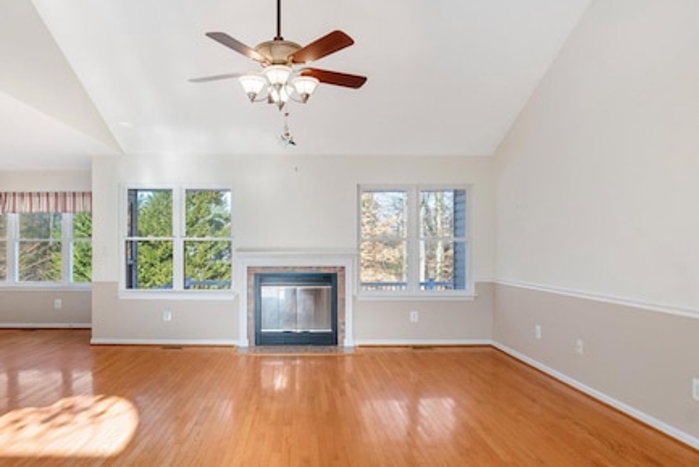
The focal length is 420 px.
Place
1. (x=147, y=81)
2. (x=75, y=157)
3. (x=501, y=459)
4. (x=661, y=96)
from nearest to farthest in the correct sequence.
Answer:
(x=501, y=459) < (x=661, y=96) < (x=147, y=81) < (x=75, y=157)

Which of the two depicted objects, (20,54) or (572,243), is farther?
(572,243)

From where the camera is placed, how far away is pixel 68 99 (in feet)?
13.3

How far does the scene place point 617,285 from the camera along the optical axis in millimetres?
3743

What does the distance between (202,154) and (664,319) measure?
502 cm

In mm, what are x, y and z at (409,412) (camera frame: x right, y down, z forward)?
(456, 1445, 3393)

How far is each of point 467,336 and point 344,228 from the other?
7.13 ft

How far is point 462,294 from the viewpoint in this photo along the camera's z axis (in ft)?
18.9

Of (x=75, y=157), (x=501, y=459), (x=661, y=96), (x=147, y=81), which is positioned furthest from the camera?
(x=75, y=157)

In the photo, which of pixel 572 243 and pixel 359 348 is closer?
pixel 572 243

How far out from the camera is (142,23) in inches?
146

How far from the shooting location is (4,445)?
2.47 meters

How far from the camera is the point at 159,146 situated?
522 cm

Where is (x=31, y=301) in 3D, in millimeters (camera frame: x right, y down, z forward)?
(-5088, 1083, 6041)

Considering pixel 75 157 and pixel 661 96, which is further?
pixel 75 157

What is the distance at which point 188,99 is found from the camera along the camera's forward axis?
14.8 ft

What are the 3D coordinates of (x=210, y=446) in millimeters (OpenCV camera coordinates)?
(-931, 1419, 2629)

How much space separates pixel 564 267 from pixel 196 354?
4.17m

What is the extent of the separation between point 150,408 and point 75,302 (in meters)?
4.03

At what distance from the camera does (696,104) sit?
310 centimetres

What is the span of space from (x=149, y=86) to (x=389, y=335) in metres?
4.16

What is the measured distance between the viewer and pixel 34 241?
20.2ft

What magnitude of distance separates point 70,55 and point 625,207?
5170 mm
